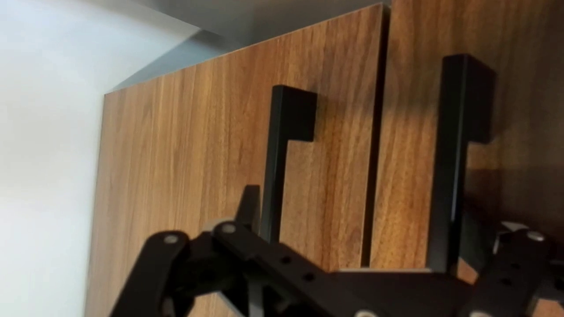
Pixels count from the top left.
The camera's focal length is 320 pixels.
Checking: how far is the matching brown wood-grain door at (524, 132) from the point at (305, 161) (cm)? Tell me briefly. About 12 centimetres apart.
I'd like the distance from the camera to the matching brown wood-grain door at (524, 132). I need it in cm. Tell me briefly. Roughly 14 centimetres from the viewpoint.
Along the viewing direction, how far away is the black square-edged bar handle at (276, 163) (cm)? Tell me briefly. Estimated at 20 centimetres.
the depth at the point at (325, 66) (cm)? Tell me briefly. About 22 centimetres.
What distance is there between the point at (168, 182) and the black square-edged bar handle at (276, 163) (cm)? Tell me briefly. Straight line: 23 centimetres.
